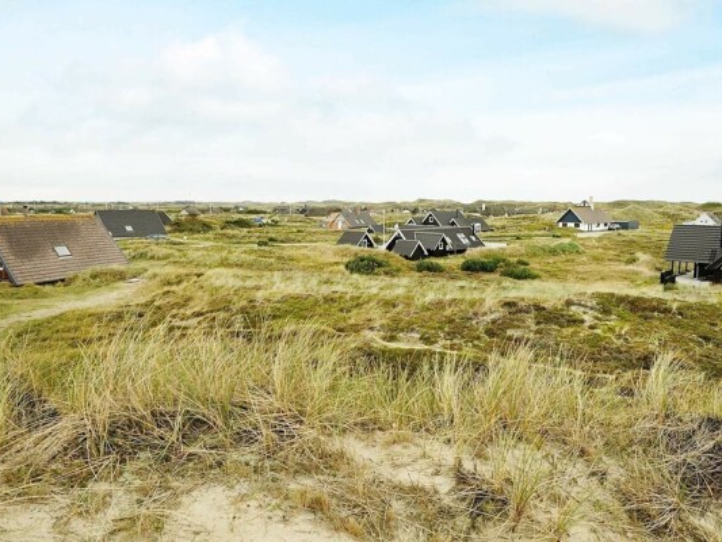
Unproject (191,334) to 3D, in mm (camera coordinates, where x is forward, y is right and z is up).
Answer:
(8596, -2774, -1036)

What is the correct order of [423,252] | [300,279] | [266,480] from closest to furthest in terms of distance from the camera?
[266,480], [300,279], [423,252]

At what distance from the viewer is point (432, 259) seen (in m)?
51.3

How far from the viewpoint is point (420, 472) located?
4.16 meters

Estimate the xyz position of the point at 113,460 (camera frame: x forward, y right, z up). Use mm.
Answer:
(4052, -1907, -1456)

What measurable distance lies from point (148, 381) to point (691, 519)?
4.59 meters

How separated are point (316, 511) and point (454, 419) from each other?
6.08 ft

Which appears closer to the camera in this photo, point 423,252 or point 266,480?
point 266,480

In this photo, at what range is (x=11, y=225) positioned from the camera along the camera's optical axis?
3227cm

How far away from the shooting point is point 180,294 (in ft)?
90.1

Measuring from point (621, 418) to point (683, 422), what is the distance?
55 centimetres

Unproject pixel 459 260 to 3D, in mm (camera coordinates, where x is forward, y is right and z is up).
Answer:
(49515, 9514, 965)

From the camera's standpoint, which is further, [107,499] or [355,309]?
[355,309]

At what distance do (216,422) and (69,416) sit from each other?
1185mm

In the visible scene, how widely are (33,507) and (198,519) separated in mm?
1088

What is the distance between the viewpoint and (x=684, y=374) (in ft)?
27.1

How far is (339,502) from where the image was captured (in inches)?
142

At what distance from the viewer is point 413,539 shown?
128 inches

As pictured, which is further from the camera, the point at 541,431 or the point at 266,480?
the point at 541,431

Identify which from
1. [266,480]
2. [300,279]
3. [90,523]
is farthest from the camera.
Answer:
[300,279]

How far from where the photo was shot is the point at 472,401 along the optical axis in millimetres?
5307

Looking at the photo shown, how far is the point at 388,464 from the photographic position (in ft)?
14.1

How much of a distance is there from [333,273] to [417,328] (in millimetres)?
19689
